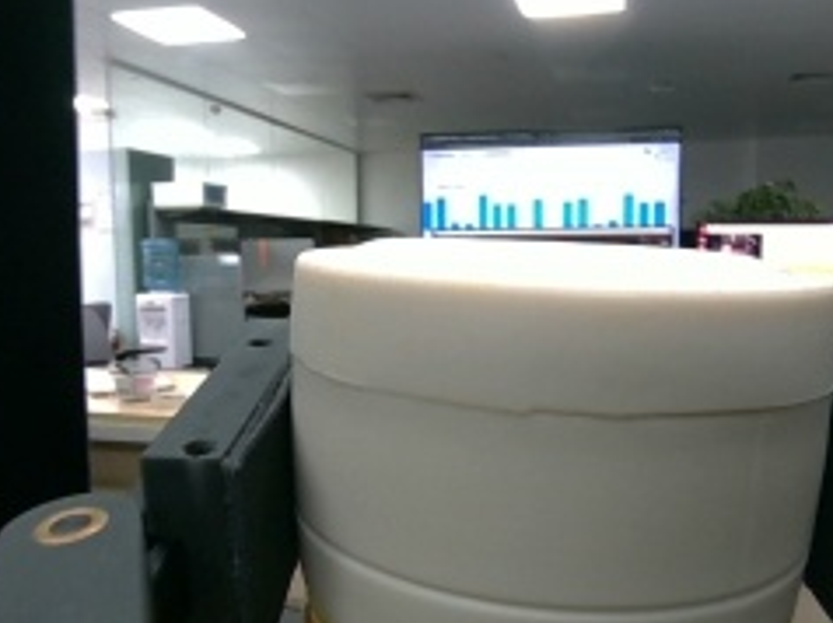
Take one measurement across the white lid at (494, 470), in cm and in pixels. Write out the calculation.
Physical size ≈ 5.1 cm
Opposite edges: (298, 459), (815, 489)
Size in pixels = √((815 - 298)² + (489 - 459)²) = 518 px
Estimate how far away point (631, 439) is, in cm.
6.3
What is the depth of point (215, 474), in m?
0.070
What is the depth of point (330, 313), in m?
0.070
